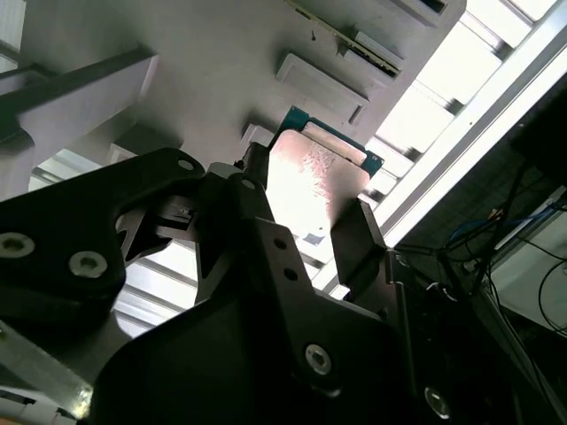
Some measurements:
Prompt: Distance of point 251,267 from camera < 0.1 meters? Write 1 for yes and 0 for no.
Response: 1

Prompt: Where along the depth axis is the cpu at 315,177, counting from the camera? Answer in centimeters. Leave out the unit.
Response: 14.9

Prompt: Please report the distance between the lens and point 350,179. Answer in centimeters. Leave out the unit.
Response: 14.9

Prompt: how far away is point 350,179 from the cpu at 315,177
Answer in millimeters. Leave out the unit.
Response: 15

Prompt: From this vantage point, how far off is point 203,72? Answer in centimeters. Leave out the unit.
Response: 21.5

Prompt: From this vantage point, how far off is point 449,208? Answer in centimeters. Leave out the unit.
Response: 121.4

